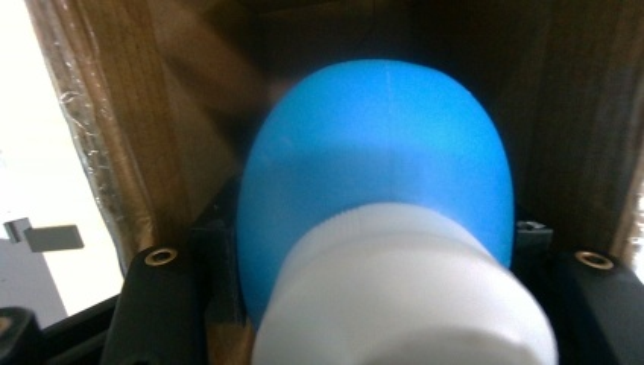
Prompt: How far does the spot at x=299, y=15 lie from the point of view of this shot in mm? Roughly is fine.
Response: From the viewpoint of this photo, the spot at x=299, y=15 is 193 millimetres away.

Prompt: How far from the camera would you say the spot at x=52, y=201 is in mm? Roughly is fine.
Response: The distance between the camera and the spot at x=52, y=201 comes out to 260 millimetres.

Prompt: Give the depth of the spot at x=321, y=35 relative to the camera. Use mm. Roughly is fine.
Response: The spot at x=321, y=35 sits 197 millimetres from the camera.

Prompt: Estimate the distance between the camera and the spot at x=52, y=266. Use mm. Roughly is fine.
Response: From where the picture was taken, the spot at x=52, y=266 is about 280 millimetres away.

